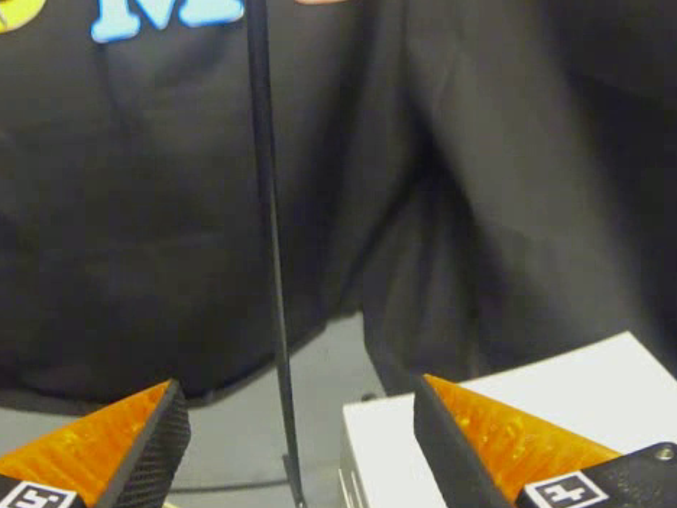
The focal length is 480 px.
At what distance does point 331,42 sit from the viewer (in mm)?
1063

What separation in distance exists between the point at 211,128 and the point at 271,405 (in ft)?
3.124

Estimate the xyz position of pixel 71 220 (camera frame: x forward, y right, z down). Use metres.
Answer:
(1.033, -0.673, -0.073)

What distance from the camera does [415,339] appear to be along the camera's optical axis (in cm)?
146.3

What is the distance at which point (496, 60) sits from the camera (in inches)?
33.99

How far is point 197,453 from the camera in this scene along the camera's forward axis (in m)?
1.193

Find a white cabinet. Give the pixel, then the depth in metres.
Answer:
(603, 391), 0.617 metres

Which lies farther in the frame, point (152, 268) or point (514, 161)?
point (152, 268)

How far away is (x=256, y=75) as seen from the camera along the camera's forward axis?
0.355 metres

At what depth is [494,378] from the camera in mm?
670

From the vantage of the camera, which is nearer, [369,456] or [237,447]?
[369,456]

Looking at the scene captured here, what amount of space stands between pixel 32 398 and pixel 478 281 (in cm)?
142.8

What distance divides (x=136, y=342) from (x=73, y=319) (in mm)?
205

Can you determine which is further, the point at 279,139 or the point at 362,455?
the point at 279,139

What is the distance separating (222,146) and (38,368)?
0.980m

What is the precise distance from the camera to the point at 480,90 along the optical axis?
3.026 feet

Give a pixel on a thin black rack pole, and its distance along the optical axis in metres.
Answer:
(265, 199), 0.440 metres

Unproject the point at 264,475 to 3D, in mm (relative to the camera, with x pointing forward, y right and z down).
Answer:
(1152, -186, 709)

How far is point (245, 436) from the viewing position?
127.0cm
